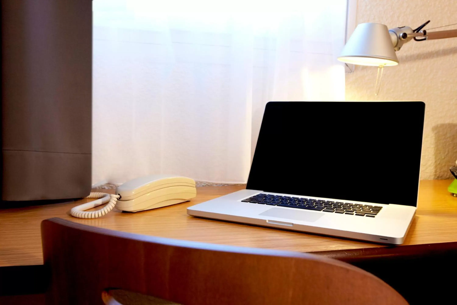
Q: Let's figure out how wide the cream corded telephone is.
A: The cream corded telephone has a width of 6.4 cm.
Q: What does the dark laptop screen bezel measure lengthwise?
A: Lengthwise, the dark laptop screen bezel comes in at around 35.2 cm.
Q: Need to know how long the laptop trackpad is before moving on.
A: The longest side of the laptop trackpad is approximately 11.7 cm.
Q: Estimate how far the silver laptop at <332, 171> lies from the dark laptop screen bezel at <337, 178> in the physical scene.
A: The segment joining the dark laptop screen bezel at <337, 178> and the silver laptop at <332, 171> has a length of 2.2 cm.
